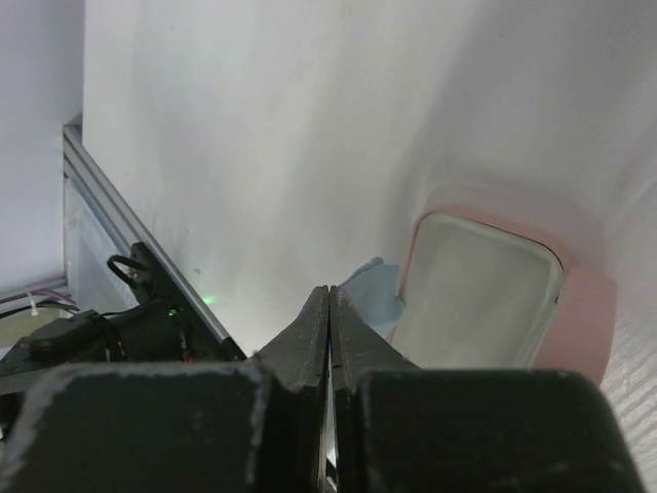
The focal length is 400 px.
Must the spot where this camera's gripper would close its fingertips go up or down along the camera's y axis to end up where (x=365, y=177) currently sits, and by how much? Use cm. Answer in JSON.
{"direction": "up", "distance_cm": 5.6}

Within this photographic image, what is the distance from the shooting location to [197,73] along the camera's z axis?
0.30 meters

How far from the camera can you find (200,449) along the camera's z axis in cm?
3.0

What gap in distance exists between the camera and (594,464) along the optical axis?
0.03m

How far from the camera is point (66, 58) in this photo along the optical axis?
45.4 centimetres

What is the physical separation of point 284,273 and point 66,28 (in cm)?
39.4

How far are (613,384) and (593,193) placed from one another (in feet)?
0.26

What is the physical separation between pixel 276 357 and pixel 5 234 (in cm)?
64.4

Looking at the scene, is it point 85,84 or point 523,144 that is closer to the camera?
point 523,144

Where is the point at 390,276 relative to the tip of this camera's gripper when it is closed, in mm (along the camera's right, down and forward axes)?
(29, -4, 42)

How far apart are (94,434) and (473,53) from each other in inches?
7.39

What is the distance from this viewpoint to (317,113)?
0.23m

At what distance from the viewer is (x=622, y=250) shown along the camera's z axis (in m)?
0.15

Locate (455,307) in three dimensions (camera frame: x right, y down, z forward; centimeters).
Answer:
(6.2, 3.0, 20.3)

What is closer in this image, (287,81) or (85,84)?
(287,81)

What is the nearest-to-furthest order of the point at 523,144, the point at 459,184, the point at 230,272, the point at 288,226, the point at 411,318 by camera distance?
the point at 523,144 → the point at 459,184 → the point at 411,318 → the point at 288,226 → the point at 230,272

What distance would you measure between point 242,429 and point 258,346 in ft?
1.03

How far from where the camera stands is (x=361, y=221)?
231 mm

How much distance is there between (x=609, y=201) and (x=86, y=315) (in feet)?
1.25

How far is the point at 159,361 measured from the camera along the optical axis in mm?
368

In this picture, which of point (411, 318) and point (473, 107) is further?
point (411, 318)

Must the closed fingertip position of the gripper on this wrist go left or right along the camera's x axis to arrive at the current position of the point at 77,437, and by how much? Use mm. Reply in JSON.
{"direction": "left", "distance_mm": 18}

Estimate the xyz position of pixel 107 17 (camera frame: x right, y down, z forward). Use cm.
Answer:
(-21.4, -21.9, 37.6)

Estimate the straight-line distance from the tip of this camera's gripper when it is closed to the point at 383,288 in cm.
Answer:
5.0

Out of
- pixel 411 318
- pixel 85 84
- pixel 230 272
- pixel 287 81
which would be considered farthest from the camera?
pixel 85 84

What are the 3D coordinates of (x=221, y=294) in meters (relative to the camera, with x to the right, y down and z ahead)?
(-0.098, 0.040, 0.352)

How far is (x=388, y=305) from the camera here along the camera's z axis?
20.0cm
